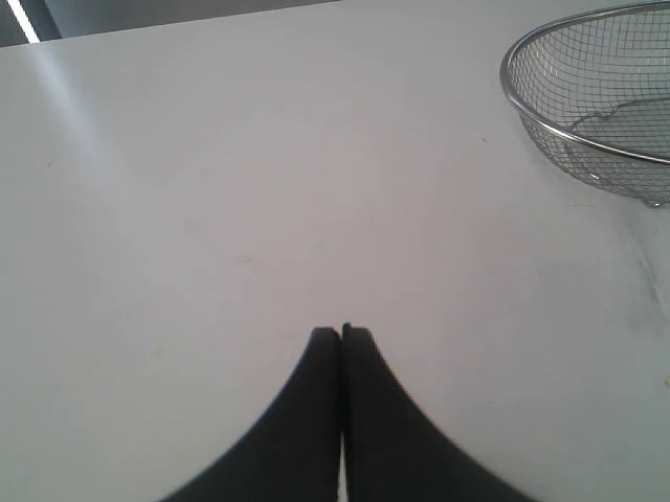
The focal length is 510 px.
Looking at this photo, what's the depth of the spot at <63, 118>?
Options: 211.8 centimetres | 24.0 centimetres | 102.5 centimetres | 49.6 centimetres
49.6 centimetres
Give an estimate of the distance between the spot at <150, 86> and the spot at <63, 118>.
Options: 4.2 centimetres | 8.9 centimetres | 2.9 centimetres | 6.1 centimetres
8.9 centimetres
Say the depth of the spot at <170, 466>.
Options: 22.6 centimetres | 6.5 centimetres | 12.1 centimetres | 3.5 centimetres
22.6 centimetres
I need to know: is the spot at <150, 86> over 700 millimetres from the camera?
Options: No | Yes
No
